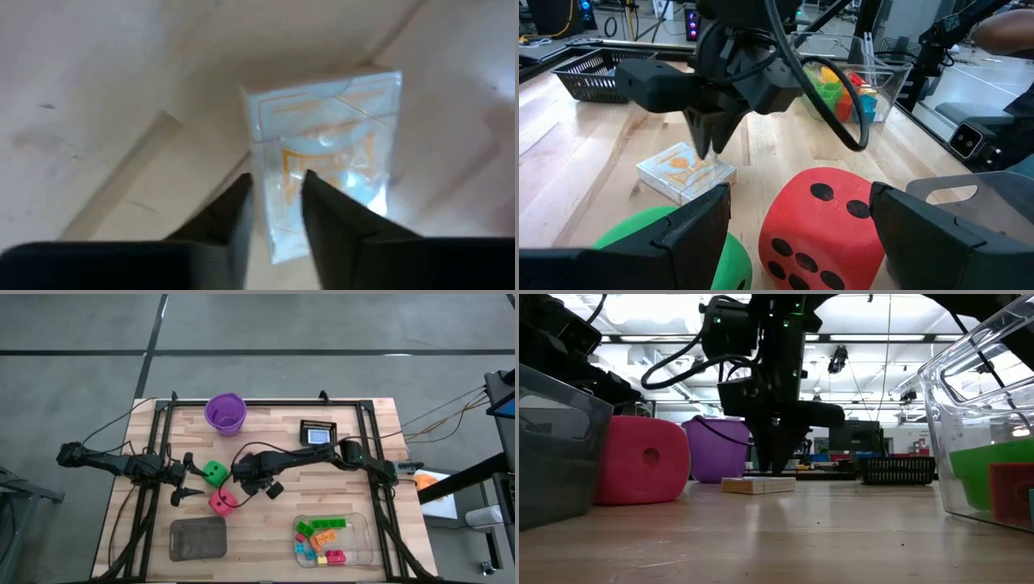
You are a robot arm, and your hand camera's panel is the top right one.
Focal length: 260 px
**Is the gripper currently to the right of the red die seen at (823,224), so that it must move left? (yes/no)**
No

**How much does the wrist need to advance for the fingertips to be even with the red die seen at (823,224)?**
4 centimeters

